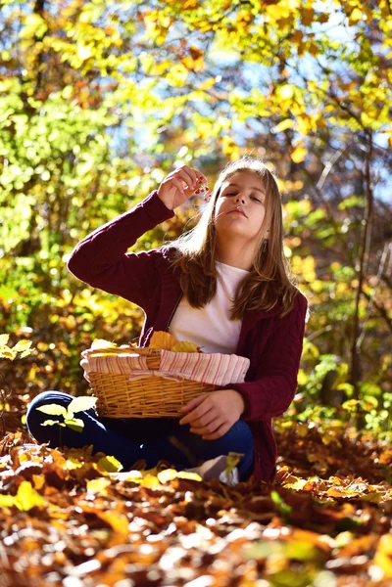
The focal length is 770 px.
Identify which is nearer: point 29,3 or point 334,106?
point 334,106

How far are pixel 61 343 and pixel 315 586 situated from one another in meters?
3.39

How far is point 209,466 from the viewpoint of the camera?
2221 mm

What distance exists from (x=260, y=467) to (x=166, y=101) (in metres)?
3.04

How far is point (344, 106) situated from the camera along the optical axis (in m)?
4.80

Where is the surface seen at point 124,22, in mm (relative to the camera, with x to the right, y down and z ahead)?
(-475, -1820, 5148)

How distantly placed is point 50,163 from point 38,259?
0.81 meters

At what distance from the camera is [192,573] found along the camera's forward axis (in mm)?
1292

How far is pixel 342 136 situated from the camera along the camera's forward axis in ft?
24.2

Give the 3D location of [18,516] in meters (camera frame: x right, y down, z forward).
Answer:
(-0.38, 0.47, 1.62)

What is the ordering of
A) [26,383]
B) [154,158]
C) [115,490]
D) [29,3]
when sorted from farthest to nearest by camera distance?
[154,158] → [29,3] → [26,383] → [115,490]

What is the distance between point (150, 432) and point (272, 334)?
1.88 ft

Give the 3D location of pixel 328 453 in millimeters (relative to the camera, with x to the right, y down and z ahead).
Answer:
(704, 849, 4078)

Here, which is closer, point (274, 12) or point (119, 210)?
point (274, 12)

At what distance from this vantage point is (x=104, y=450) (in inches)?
99.0

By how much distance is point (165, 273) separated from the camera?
2.92 m

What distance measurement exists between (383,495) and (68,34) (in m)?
3.26

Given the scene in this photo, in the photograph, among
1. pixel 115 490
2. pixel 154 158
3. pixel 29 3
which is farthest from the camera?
pixel 154 158

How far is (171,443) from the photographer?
2424 millimetres

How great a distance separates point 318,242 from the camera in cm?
1133

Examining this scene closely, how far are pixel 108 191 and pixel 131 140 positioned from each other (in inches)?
18.2

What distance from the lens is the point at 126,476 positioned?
2.05 meters

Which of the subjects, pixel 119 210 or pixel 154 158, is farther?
pixel 154 158
